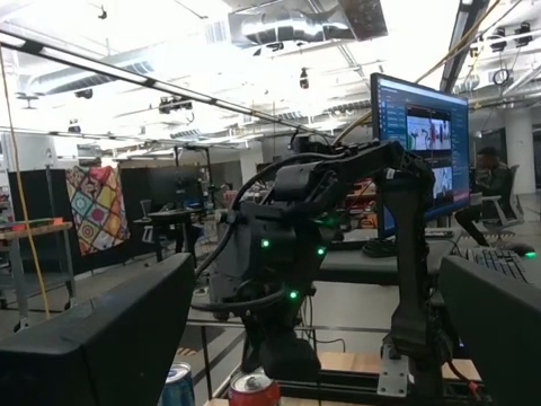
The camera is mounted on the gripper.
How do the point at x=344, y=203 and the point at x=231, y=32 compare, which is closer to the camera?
point at x=344, y=203
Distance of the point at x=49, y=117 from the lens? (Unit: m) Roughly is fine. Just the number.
5.2
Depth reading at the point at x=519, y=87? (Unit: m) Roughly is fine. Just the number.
5.0
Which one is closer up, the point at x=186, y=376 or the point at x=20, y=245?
point at x=186, y=376
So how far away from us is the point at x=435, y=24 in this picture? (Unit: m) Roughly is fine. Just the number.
3.8
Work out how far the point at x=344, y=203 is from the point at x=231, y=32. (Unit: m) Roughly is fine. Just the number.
3.7
